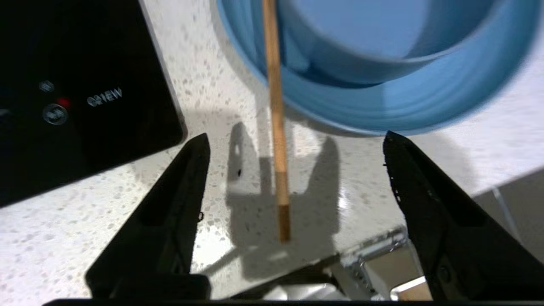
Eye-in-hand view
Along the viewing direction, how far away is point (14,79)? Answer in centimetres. About 18.5 centimetres.
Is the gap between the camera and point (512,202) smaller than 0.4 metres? Nope
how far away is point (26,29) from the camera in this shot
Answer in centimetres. Estimated at 18.9 centimetres.
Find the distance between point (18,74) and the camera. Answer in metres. I'd estimate 0.186 metres.
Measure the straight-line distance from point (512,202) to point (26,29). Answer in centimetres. It comes to 79.1 centimetres.
